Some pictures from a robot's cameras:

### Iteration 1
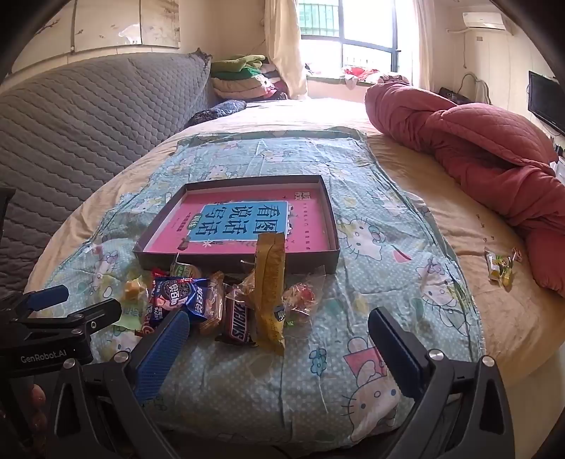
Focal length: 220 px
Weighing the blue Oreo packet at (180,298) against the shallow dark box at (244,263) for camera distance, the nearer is the blue Oreo packet.

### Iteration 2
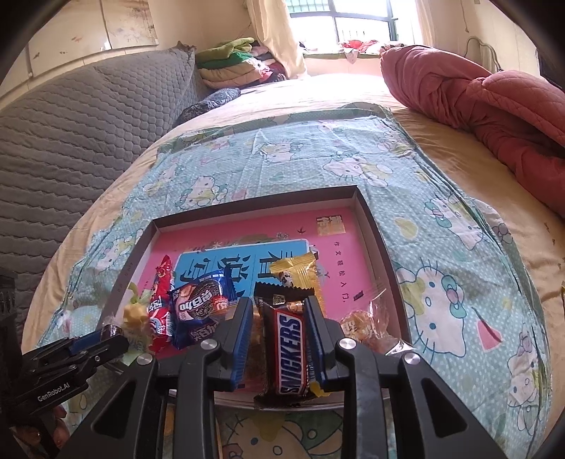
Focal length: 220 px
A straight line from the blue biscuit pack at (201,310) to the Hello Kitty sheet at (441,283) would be 23.4 cm long.
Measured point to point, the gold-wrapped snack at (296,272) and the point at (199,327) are 9.6 cm apart.
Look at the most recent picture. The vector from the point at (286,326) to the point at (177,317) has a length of 10.8 cm.
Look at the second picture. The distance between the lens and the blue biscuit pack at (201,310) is 17.5 cm.
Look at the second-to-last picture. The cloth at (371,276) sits 26.2 cm from the camera.
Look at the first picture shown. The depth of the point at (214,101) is 149.7 cm.
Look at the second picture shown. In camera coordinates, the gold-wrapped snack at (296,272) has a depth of 17.5 cm.
